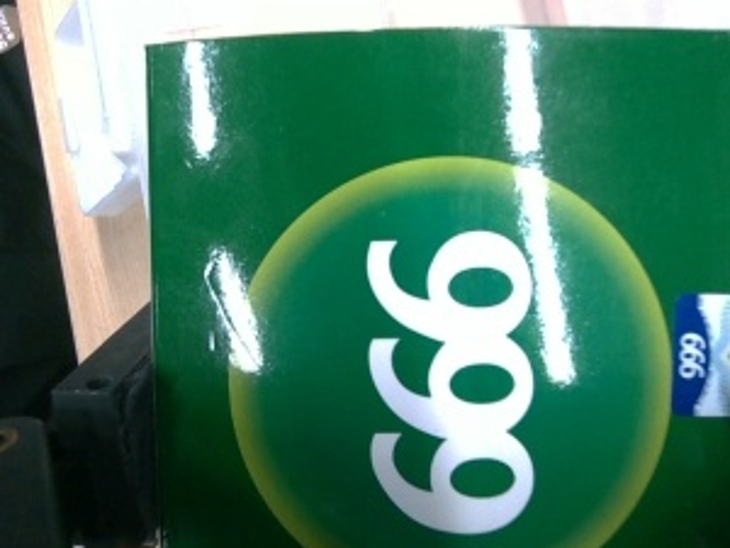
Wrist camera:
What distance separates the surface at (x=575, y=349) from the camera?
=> 0.066 m
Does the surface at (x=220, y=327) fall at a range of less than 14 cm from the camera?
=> yes
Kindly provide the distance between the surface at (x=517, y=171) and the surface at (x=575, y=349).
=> 0.023 m
